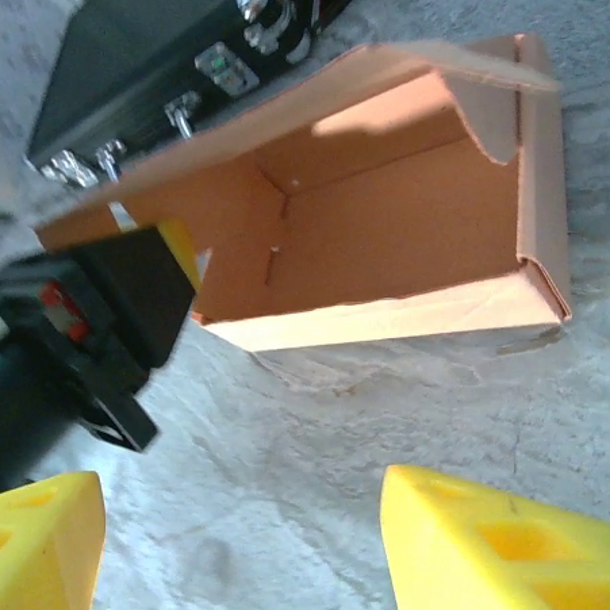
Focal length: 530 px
**Is the paper box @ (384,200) on the left or right of the gripper as seen in the photo? Format: JSON**
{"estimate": "right"}

**What's the fingertip-to-target distance if the target is the black case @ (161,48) (centimeters)? Format: JSON**
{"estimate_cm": 34.9}

**Along the gripper's pointing direction, would the paper box lie beyond a 7 cm advance? Format: JSON**
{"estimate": true}

